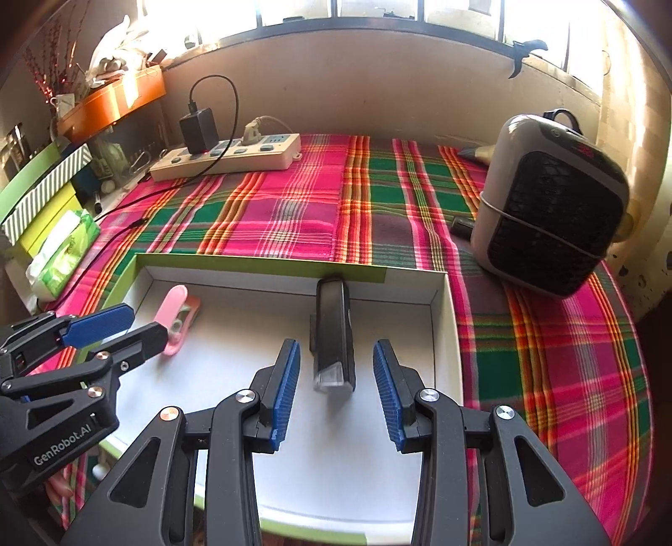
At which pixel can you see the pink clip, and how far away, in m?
(179, 315), 0.158 m

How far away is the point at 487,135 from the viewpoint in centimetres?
34.1

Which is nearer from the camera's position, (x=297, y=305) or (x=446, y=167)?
(x=297, y=305)

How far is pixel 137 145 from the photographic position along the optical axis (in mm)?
362

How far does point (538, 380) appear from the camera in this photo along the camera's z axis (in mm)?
131

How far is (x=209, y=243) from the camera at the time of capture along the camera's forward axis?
22.4 centimetres

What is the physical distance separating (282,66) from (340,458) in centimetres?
52.6

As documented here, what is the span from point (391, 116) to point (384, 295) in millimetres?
360

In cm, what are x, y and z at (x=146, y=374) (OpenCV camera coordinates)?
(-13.7, 6.7, 14.3)

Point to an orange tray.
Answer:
(114, 101)

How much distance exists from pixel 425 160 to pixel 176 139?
0.531 meters

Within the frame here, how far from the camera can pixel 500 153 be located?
131 millimetres

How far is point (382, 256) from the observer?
20.7 cm

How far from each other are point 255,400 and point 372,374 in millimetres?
87

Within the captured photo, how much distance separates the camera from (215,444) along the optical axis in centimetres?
5.4

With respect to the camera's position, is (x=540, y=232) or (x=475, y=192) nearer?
(x=540, y=232)

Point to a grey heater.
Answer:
(550, 210)

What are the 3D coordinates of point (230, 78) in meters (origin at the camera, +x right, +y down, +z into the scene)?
(-0.196, -0.385, 0.348)

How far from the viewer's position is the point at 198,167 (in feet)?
1.038

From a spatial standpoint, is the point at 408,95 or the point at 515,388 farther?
the point at 408,95
